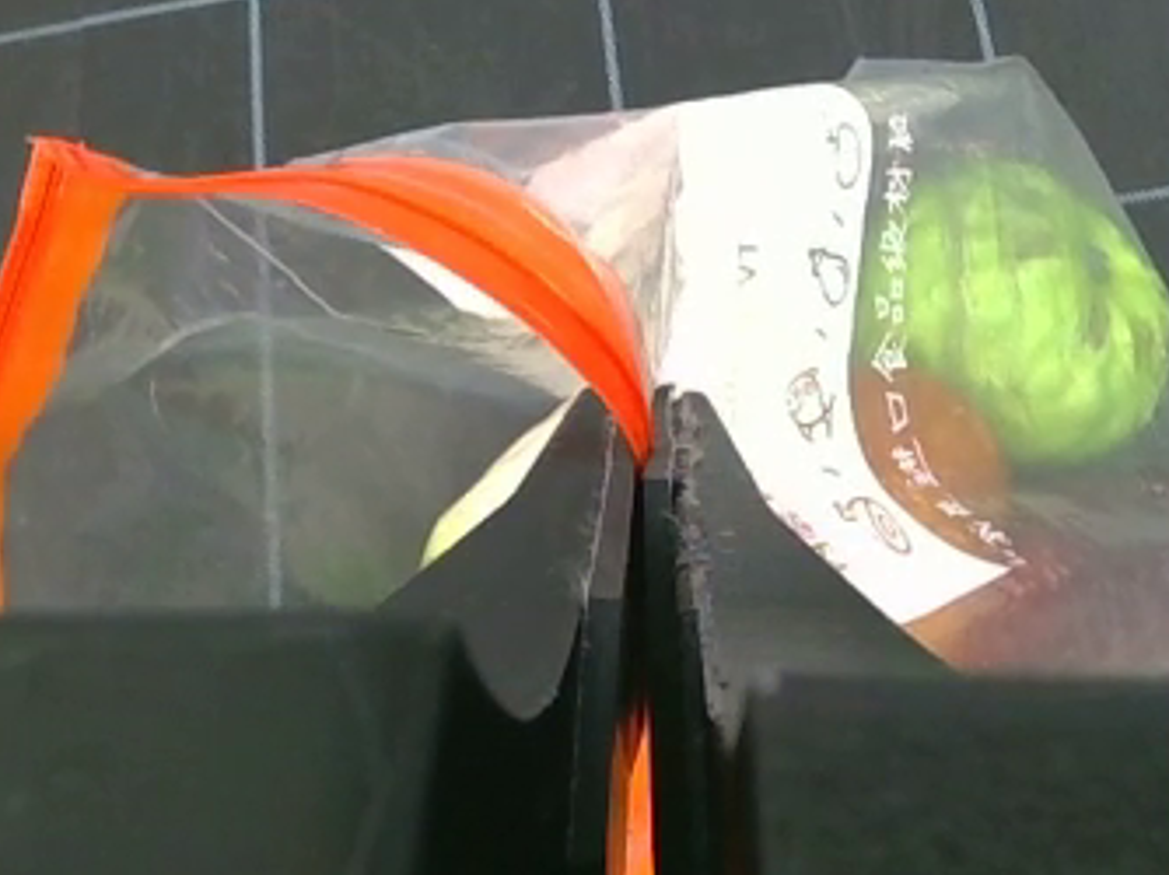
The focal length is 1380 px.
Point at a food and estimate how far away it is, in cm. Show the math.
Position in the image: (1037, 306)
Edge pixels: (915, 197), (1149, 423)
Size in the image = sqrt((1149 - 915)^2 + (423 - 197)^2) = 325 px
Physical size ≈ 5.8 cm
Depth = focal length * physical size / size in the image = 1380 * 5.8 / 325 = 24.6 cm
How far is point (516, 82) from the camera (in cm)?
39.1
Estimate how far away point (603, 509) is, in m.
0.11
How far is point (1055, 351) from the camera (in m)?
0.24
